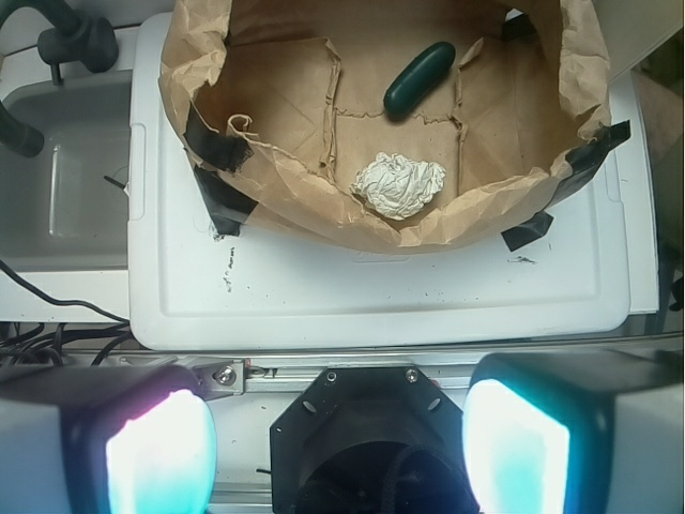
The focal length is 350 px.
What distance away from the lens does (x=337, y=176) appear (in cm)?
28.5

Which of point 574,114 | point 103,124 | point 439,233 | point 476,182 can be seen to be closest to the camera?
point 439,233

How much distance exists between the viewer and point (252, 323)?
0.277 meters

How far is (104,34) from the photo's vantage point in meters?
0.292

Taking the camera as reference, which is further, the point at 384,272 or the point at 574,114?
the point at 384,272

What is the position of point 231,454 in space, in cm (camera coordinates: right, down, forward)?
(-7.6, 15.5, 27.8)

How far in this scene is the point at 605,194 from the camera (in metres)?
0.277

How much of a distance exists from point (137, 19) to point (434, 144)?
0.293 m

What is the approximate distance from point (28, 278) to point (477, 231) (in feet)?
1.199

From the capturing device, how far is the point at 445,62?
0.268 m

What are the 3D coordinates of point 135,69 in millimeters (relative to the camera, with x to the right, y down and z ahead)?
(-168, -170, 297)

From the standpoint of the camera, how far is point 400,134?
28.7 centimetres

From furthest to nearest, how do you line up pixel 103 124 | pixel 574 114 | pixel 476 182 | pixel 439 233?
pixel 103 124 → pixel 476 182 → pixel 574 114 → pixel 439 233

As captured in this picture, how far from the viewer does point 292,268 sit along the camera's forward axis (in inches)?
11.01

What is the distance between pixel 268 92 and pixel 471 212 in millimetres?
209

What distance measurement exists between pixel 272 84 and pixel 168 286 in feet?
0.612

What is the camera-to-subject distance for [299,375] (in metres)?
0.275

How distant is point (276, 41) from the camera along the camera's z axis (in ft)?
0.955

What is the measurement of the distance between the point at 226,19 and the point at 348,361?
24.0 cm

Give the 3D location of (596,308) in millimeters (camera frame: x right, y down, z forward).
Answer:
(219, 38, 271)

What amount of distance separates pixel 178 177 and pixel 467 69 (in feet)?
0.818

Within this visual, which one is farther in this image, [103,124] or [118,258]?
[103,124]
